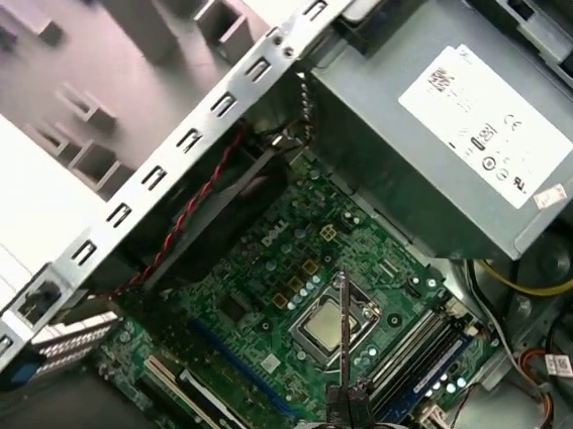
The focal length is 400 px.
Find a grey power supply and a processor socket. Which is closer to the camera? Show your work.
Grey power supply: at (466, 131), depth: about 19.1 cm
Processor socket: at (325, 328), depth: about 32.3 cm
Depths: 19.1 < 32.3
Closer to the camera: grey power supply
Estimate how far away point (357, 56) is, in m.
0.19
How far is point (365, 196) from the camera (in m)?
0.33
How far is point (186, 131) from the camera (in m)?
0.17
